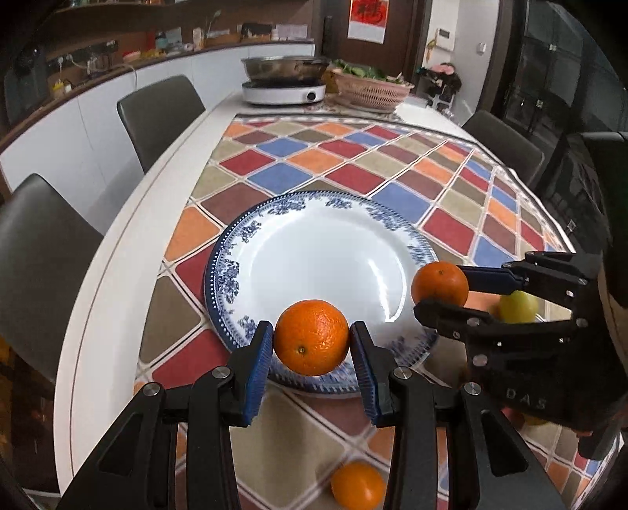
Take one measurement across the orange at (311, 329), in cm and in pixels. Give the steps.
Physical size ≈ 3.9 cm
Edge pixels: (311, 299), (311, 376)
Apparent size = 376 - 299 = 77 px
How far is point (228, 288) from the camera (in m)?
0.19
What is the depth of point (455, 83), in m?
1.28
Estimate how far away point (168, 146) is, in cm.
56.3
